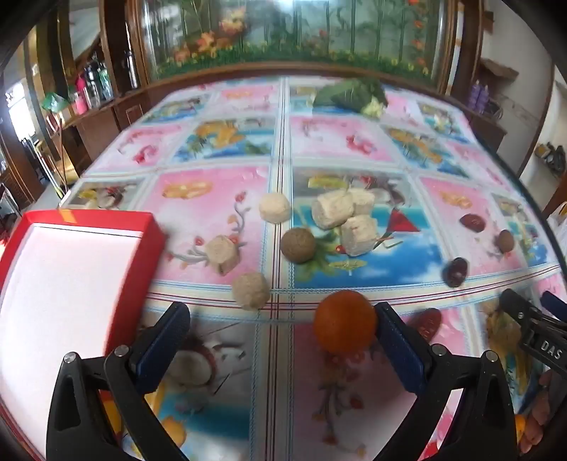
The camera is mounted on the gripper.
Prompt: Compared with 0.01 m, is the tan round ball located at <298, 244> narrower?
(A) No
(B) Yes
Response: A

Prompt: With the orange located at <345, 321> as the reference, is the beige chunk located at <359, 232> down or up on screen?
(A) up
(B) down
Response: A

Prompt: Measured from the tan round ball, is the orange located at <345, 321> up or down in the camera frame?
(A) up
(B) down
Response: B

